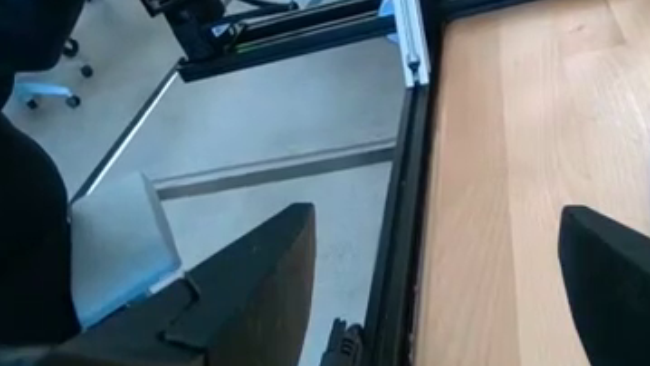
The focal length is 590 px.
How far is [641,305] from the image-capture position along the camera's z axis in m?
0.08

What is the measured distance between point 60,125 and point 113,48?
0.88 meters

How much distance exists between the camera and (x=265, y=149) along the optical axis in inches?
82.41

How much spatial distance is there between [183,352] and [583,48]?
433 millimetres

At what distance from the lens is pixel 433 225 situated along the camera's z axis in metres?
0.34

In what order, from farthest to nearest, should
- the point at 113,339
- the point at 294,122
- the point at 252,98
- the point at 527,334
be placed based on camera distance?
the point at 252,98, the point at 294,122, the point at 527,334, the point at 113,339

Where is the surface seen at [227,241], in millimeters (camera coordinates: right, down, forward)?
(-278, 167, 1775)

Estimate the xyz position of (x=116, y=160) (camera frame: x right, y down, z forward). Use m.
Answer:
(-0.828, -0.097, 2.470)

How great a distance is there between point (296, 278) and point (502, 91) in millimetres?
363

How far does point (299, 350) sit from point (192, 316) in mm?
35

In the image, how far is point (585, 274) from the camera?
0.09m

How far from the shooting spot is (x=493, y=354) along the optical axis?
26.8 cm

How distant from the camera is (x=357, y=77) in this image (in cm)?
226.0

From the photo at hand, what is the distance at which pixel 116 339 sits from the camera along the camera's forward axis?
64mm

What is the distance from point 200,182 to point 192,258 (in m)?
0.38

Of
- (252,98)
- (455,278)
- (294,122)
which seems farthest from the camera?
(252,98)

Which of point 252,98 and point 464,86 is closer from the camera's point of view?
point 464,86

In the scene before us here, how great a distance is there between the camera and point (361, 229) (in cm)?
156.3

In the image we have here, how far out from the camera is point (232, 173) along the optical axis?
2.05 m

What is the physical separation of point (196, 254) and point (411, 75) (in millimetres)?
1422

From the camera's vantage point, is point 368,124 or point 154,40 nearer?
point 368,124

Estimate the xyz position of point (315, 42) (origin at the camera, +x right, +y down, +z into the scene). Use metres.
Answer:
(-0.008, -0.140, 0.583)

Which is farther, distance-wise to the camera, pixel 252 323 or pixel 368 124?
pixel 368 124
